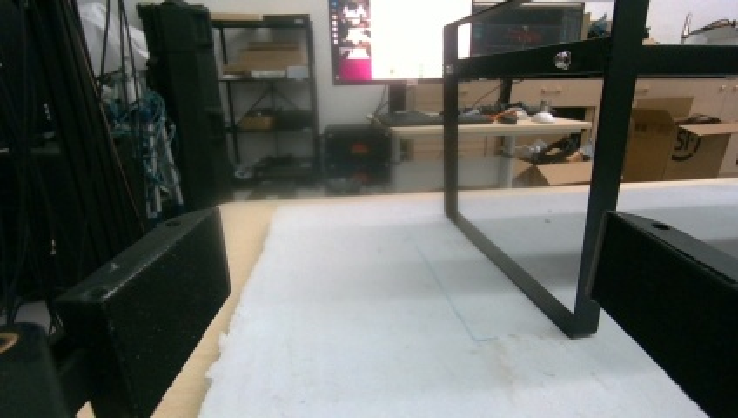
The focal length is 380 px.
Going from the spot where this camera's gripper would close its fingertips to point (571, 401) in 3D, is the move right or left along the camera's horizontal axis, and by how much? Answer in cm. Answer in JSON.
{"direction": "right", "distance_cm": 8.1}

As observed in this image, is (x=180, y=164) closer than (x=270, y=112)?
Yes

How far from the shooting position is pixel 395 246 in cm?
32.5

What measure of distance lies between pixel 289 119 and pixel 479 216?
8.922 feet

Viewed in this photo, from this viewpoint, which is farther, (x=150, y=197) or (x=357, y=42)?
(x=150, y=197)

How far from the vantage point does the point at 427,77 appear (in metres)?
1.645

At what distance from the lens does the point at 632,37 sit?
0.522 ft

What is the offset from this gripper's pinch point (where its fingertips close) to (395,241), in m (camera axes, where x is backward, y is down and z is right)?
(-0.222, 0.020, 0.014)

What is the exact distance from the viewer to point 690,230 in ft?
1.152

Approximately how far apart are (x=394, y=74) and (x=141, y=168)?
1.241 m

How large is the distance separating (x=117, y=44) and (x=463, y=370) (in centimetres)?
265.3

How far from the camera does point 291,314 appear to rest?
235 mm

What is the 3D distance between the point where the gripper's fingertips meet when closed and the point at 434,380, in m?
0.103

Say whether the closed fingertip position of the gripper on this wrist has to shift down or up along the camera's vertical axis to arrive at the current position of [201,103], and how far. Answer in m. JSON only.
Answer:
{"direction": "up", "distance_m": 0.593}

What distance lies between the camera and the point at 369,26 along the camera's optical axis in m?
1.556

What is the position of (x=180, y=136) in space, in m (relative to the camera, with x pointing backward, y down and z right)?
(-2.103, -0.408, -1.057)

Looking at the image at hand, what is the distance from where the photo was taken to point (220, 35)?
114.02 inches

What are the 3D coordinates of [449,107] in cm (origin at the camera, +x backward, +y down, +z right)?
(-35.6, -9.7, 7.6)

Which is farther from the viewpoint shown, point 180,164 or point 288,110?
point 288,110

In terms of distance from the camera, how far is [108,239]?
1163mm

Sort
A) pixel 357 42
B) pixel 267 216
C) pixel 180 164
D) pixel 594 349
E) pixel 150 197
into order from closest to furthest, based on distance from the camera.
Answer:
pixel 594 349 → pixel 267 216 → pixel 357 42 → pixel 150 197 → pixel 180 164

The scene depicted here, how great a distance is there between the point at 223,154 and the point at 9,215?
4.000ft

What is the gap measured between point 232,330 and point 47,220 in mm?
1309

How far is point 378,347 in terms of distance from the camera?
205 millimetres

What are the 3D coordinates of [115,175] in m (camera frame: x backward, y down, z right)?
(-1.141, -0.106, -0.771)

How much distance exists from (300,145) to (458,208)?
2.892 meters

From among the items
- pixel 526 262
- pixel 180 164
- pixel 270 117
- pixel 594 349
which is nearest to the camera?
pixel 594 349
